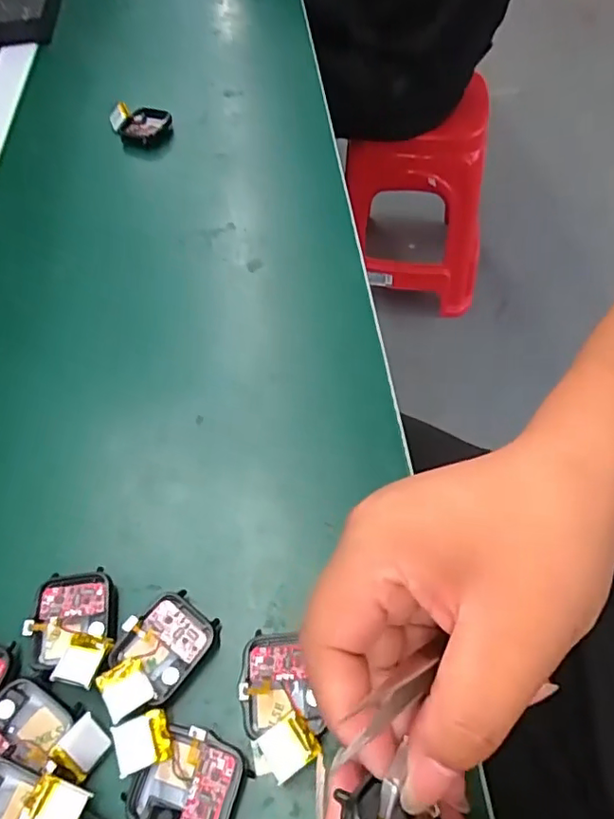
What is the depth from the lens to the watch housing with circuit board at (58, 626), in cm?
26.2
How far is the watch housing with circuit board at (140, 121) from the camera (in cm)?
51.0
